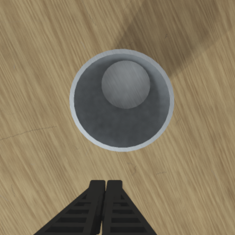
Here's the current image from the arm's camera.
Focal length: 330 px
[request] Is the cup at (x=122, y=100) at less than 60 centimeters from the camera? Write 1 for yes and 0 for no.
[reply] 1
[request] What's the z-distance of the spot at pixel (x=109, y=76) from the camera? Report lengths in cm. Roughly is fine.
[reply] about 30 centimeters
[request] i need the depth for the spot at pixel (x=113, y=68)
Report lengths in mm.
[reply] about 301 millimeters
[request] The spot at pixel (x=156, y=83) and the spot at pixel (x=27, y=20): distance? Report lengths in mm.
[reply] about 130 millimeters
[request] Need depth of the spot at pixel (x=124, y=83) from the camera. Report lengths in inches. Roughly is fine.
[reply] about 12 inches
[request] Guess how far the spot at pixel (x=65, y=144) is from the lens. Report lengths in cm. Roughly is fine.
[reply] about 33 centimeters
